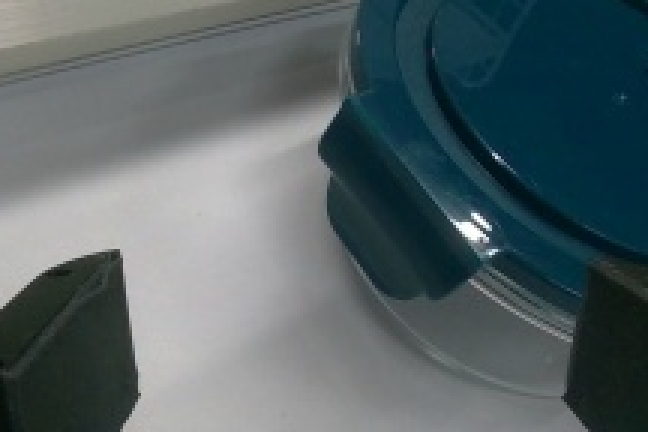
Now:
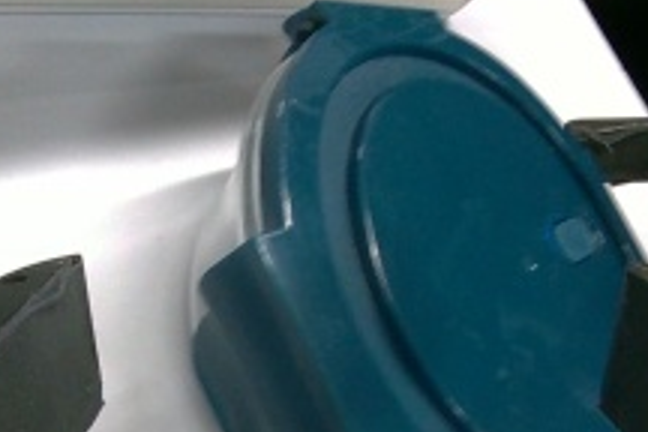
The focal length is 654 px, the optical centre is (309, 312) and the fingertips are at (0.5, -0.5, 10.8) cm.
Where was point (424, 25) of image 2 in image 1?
out of view
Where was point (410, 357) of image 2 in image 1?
[492, 162]
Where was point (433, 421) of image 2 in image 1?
[529, 215]
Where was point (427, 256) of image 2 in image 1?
[503, 96]
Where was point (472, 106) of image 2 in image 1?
out of view
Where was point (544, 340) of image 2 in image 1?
[642, 150]
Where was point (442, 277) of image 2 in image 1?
[528, 112]
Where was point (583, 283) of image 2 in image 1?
out of view
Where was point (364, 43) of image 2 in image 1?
out of view
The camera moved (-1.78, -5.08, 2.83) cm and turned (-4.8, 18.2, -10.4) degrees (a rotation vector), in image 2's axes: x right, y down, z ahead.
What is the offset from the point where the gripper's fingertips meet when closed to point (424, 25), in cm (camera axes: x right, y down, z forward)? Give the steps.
Match in image 1: out of view, so can't triangulate
Estimated depth ≈ 18.0 cm
Right of the camera = (x - centre x) × depth / focal length = (424 - 309) × 18.0 / 654 = 3.2 cm
Down from the camera = (y - centre y) × depth / focal length = (25 - 312) × 18.0 / 654 = -7.9 cm
From the fingertips = (right, down, depth) - fingertips = (3.2, -7.9, 18.0) - (0.5, -0.5, 10.8) = (2.7, -7.4, 7.2) cm
Would the fingertips close on that exact spot? no
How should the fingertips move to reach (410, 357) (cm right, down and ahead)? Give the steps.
Match in image 1: (492, 162)
Lens distortion: small
With the camera's turn undone = (492, 162) rotated by (4.8, -18.2, 10.4) degrees = (310, 127)
Parallax in y = 127 - 357 = -230 px
Pixels from centre = 127 - 312 = -185 px
Depth = (focal length × move down - pixels from centre × move ahead) / parallax = (654 × (-5.08) - (-185) × 2.83) / (-230) = (-3322.32 - (-523.55)) / (-230) = -2798.77 / (-230) = 12.2 cm
Right of the camera = (x - centre x) × depth / focal length = (410 - 309) × 12.2 / 654 = 1.9 cm
Down from the camera = (y - centre y) × depth / focal length = (357 - 312) × 12.2 / 654 = 0.8 cm
From the fingertips = (right, down, depth) - fingertips = (1.9, 0.8, 12.2) - (0.5, -0.5, 10.8) = (1.4, 1.3, 1.4) cm
Would the fingertips close on that exact spot? maybe
